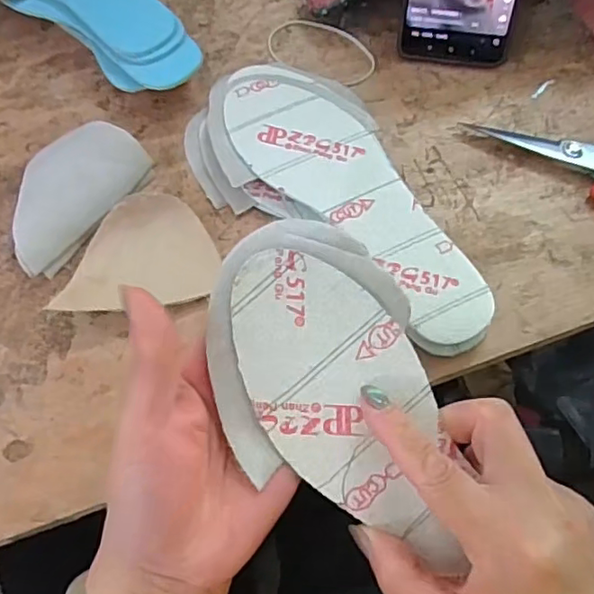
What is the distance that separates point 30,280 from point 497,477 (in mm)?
300

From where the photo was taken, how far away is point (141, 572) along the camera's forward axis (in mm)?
245

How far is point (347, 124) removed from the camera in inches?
15.43

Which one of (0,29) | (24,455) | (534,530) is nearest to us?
(534,530)

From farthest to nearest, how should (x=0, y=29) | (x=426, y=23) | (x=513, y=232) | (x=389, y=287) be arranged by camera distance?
(x=0, y=29), (x=426, y=23), (x=513, y=232), (x=389, y=287)

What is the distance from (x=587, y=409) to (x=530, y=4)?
76.7 centimetres

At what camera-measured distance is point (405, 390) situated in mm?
265

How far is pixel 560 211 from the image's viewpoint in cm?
37.9

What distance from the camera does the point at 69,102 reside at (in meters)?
0.448

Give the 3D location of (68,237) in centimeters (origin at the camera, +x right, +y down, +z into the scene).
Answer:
(-14.8, -3.9, 38.5)

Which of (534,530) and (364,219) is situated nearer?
(534,530)

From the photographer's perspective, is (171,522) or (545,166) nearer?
(171,522)

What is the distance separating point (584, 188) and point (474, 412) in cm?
20.5

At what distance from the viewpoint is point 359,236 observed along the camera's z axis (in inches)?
14.04

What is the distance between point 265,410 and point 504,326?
164mm

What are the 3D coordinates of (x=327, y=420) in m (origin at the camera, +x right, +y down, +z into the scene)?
(0.013, 0.055, 0.263)

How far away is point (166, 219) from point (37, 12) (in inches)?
8.55

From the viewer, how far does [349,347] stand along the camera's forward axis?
0.262m

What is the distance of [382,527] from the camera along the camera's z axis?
267 millimetres

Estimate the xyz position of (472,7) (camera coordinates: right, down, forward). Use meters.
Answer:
(0.120, -0.198, 0.407)

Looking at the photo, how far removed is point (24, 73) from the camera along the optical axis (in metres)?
0.462

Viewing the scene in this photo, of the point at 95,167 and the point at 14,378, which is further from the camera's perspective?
the point at 95,167

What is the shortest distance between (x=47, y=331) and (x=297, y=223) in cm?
19.3
